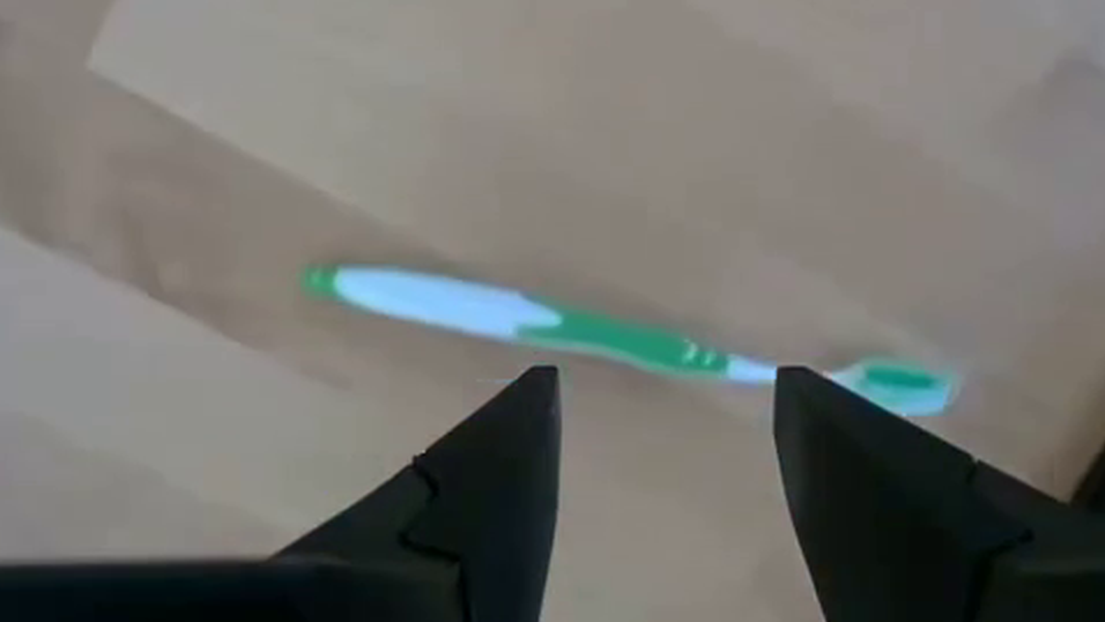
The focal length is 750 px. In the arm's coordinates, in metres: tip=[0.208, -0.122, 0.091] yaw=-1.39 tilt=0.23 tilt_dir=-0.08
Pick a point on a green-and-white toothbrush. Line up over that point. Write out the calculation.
Green-and-white toothbrush: at (613, 334)
Going straight down, the gripper lands at: (621, 284)
Offset right in the picture ≈ -0.002 m
Offset up in the picture ≈ -0.015 m
Picture right, in the arm's axes = (cos(yaw), sin(yaw)) = (cos(-1.39), sin(-1.39)) = (0.180, -0.984)
Picture up, in the arm's axes = (-sin(yaw), cos(yaw)) = (0.984, 0.180)
Move = offset right * picture right + offset up * picture up = -0.002 * (0.180, -0.984) + (-0.015) * (0.984, 0.180) = (-0.015, -0.001) m
New position = tip + move = (0.208, -0.122) + (-0.015, -0.001) = (0.193, -0.123) m
Distance to move = sqrt((-0.015)^2 + (-0.001)^2) = 0.015 m
Lined up before moving (within 0.02 m)? 0.015 < 0.02, so yes
